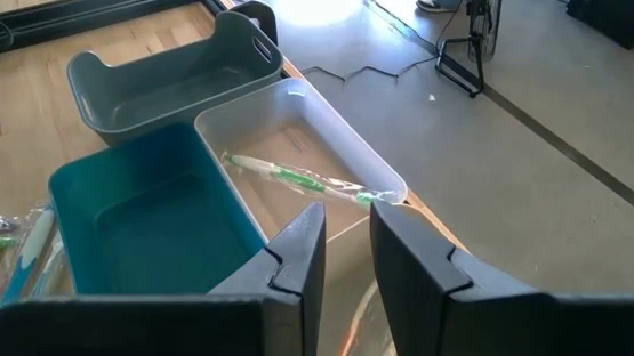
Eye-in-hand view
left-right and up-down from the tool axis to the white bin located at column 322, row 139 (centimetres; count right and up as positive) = [-0.6, -7.7]
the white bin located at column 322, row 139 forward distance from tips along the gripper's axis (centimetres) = 29.1
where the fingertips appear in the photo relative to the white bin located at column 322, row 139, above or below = below
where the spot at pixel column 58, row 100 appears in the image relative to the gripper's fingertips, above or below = above
